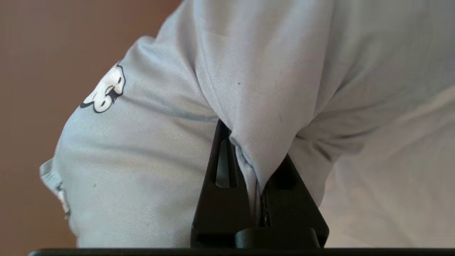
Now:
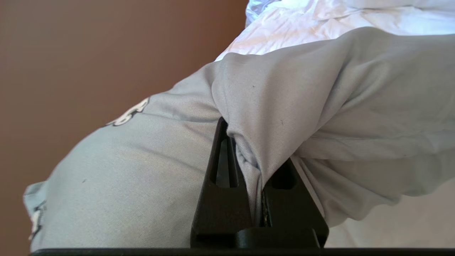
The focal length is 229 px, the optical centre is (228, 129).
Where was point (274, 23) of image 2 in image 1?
out of view
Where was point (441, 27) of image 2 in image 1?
out of view
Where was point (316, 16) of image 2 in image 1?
out of view
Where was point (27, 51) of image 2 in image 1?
out of view
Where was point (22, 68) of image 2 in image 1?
out of view
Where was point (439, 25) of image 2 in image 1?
out of view
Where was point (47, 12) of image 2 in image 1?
out of view
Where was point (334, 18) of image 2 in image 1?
out of view
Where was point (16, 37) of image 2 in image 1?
out of view
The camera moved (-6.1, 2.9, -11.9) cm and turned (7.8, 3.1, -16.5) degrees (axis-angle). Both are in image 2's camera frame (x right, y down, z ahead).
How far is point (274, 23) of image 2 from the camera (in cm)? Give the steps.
Same point in image 1: out of view, so can't triangulate
Estimated depth ≈ 87.2 cm
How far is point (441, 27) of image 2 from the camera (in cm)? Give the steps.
Same point in image 1: out of view, so can't triangulate
Estimated depth ≈ 56.1 cm
